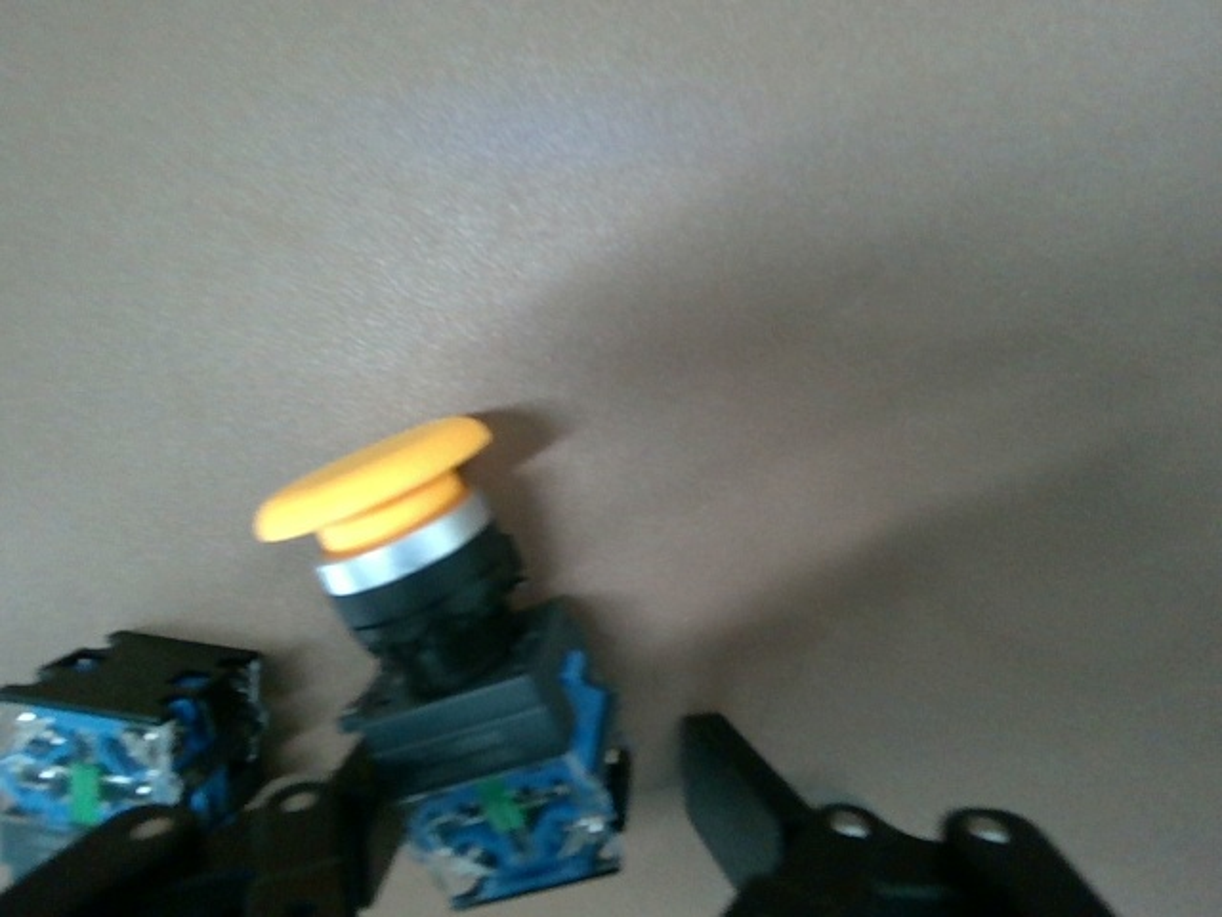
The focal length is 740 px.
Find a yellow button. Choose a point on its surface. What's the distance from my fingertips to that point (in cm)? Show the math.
Where the fingertips would meet: at (567, 730), depth: about 16.4 cm
Yellow button: at (384, 491), depth: about 11.0 cm
Ahead = object depth - fingertip depth = 11.0 - 16.4 = -5.4 cm
Right of the fingertips: about -2.3 cm
Down from the fingertips: about -5.5 cm
Straight-line distance = sqrt(ahead^2 + right^2 + down^2) = sqrt((-5.4)^2 + (-2.3)^2 + (-5.5)^2) = 8.0 cm
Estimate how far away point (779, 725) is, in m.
0.143
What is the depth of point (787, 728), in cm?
14.3
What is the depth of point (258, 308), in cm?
13.8
